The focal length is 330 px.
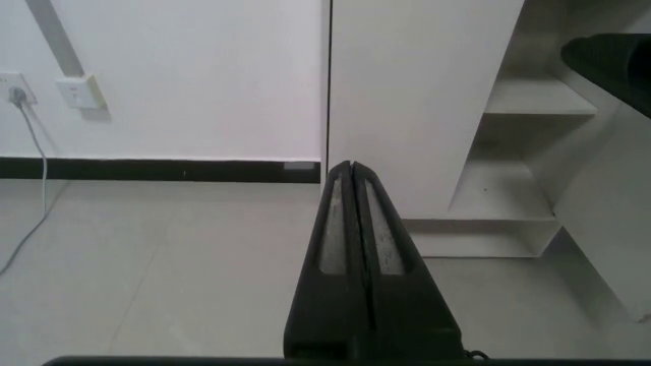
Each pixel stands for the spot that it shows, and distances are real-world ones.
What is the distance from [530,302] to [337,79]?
545 mm

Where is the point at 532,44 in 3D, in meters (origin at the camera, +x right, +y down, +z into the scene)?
(0.380, -0.259, 0.595)

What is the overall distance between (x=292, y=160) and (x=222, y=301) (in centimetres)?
34.3

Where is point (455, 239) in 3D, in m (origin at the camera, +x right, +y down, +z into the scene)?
(0.276, 0.109, 0.691)

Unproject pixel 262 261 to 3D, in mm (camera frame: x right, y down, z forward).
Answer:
(-117, 146, 653)

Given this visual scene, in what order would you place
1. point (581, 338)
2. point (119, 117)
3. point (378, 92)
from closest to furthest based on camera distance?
point (378, 92), point (581, 338), point (119, 117)

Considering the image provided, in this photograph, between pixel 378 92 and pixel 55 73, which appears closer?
pixel 378 92

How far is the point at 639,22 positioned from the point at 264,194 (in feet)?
2.273

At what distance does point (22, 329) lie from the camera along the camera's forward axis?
55.1 centimetres

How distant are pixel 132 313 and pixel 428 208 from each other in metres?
0.542

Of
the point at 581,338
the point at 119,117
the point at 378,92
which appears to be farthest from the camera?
the point at 119,117

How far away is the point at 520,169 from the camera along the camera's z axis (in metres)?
0.664

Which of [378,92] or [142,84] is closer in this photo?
[378,92]

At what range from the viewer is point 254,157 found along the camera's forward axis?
2.527 ft

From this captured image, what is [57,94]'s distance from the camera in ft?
2.218

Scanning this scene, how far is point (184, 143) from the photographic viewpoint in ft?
2.456

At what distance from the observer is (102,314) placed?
56.9 centimetres

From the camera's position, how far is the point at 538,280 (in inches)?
25.64

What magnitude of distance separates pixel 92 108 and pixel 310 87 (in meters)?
0.447

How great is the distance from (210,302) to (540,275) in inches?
25.23

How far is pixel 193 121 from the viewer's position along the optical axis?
2.350 feet

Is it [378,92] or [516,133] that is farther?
[516,133]

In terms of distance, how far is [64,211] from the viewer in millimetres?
731
